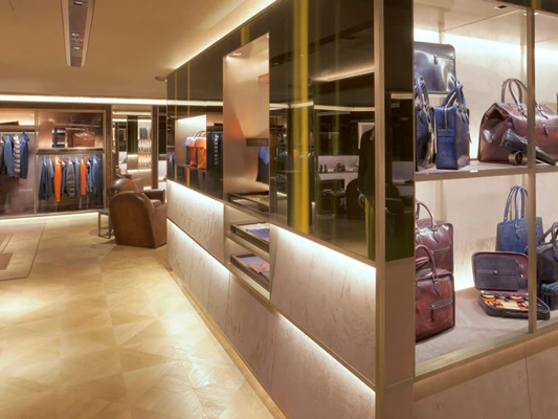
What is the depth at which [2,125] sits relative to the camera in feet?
35.8

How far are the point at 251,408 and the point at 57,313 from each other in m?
2.58

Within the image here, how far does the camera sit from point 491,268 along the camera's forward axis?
8.52 ft

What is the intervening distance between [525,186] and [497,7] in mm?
1195

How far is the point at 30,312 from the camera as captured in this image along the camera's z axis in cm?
451

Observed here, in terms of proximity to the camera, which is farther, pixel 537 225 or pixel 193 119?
pixel 193 119

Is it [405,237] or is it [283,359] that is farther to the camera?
[283,359]

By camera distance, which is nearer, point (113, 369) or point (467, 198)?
point (467, 198)

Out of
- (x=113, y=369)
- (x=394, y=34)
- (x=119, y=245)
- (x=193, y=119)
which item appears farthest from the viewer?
(x=119, y=245)

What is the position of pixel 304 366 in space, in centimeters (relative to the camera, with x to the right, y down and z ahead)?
(13, 80, 240)

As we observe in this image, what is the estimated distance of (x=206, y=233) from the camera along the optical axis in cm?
414

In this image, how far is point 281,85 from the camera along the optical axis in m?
2.66

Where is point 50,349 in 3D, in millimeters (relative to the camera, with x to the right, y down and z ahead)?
(-1775, 1087, 3678)

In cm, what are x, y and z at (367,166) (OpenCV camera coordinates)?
(34, -17, 182)

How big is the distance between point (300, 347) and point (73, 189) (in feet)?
33.8

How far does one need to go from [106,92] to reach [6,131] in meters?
3.56

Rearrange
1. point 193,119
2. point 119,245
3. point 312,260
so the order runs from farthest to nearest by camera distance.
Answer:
point 119,245 → point 193,119 → point 312,260

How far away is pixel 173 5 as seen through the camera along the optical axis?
329cm

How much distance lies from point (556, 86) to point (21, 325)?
4660mm

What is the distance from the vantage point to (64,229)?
9373mm

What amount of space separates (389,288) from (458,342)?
62 centimetres

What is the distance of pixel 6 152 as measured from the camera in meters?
10.6

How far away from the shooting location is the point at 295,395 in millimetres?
2485
